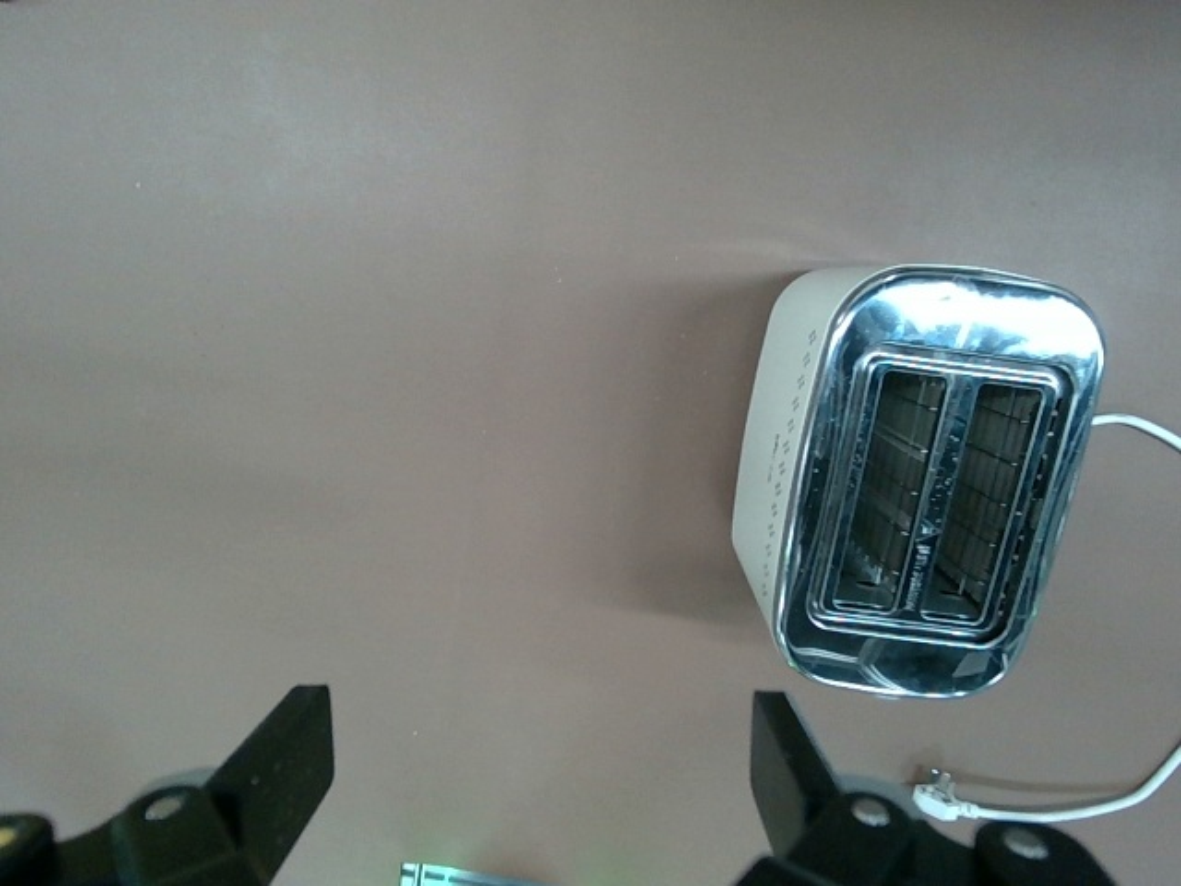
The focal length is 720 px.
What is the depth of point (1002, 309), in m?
0.378
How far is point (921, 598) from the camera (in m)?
0.418
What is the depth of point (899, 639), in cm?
41.8
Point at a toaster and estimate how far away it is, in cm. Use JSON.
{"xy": [925, 395], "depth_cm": 41.1}
